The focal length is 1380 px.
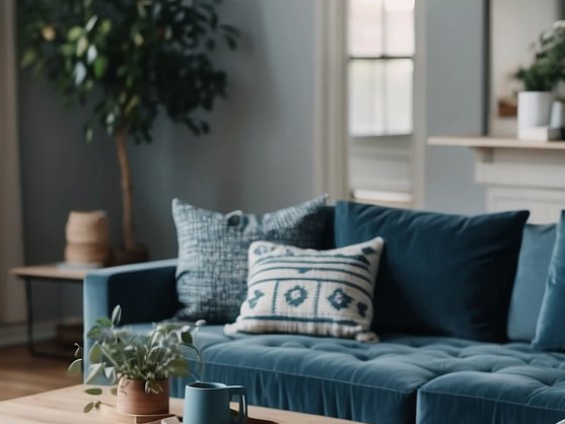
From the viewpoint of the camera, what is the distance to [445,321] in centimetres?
460

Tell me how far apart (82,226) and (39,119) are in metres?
0.73

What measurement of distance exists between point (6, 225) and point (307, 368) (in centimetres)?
298

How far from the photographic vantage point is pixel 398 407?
3950 millimetres

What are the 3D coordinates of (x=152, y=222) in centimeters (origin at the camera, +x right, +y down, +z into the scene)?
(-68, 6, 729)

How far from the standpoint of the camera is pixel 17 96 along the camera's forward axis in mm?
6883

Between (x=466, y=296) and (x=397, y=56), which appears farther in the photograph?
(x=397, y=56)

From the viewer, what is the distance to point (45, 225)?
709cm

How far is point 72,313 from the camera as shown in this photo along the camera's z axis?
729 cm

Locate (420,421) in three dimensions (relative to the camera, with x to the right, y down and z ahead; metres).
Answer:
(0.39, 0.60, 3.91)

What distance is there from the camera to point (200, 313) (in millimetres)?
4845

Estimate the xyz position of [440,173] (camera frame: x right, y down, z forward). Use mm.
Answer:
(707, -169, 6210)

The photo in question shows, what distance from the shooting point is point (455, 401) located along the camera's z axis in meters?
3.83

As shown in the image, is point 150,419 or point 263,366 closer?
point 150,419

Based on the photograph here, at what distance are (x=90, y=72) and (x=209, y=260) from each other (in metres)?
1.92

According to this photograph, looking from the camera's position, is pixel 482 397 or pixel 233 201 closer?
pixel 482 397

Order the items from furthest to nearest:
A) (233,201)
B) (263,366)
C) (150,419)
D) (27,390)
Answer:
1. (233,201)
2. (27,390)
3. (263,366)
4. (150,419)

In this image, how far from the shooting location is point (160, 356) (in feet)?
11.7

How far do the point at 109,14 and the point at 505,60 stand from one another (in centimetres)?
205

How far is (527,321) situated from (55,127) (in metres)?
3.35

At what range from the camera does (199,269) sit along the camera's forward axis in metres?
4.90

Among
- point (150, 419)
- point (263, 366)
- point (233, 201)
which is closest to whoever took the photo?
point (150, 419)

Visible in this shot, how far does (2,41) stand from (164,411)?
3.55 m
